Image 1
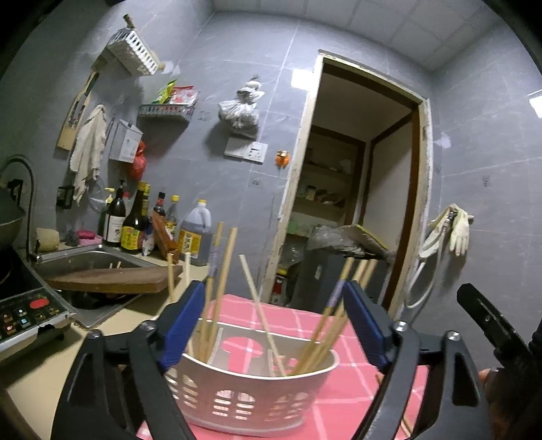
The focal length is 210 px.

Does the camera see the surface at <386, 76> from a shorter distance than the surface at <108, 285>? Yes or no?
no
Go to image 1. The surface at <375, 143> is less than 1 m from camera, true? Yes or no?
no
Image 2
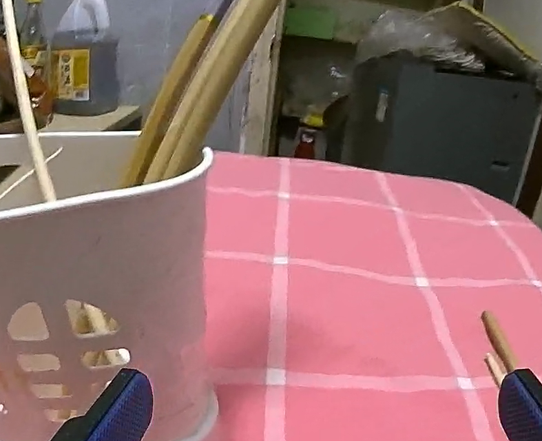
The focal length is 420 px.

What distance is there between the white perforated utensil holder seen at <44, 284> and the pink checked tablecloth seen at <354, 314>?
roughly 0.20 m
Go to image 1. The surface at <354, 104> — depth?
roughly 1.59 m
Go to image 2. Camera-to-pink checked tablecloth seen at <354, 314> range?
roughly 0.25 m
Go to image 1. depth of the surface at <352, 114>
roughly 1.77 m
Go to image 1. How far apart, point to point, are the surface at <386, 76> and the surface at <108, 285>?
roughly 1.53 m
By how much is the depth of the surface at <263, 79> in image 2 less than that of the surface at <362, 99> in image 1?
0.70 m
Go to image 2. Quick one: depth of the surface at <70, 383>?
roughly 0.12 m
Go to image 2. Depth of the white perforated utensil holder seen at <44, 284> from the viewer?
roughly 0.10 m
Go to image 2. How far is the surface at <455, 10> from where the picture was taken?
roughly 1.06 m
